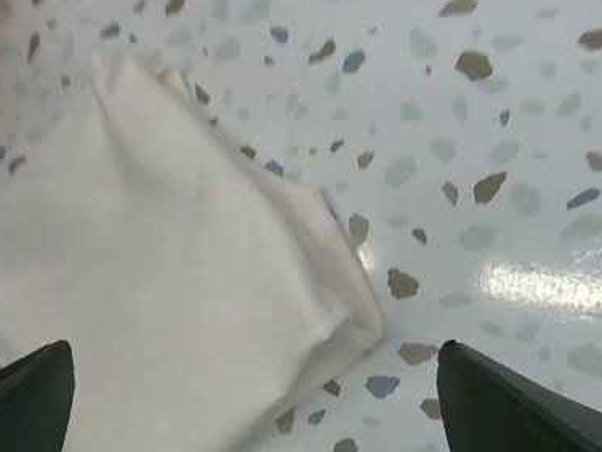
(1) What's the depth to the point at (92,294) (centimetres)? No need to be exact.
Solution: 40 centimetres
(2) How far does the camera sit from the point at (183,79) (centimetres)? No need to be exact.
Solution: 44 centimetres
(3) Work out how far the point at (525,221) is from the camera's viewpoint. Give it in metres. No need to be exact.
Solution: 0.33 metres
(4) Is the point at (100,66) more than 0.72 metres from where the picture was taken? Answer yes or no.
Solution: no
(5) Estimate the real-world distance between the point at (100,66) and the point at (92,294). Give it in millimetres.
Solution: 150 millimetres
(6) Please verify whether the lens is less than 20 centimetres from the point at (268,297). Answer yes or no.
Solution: no
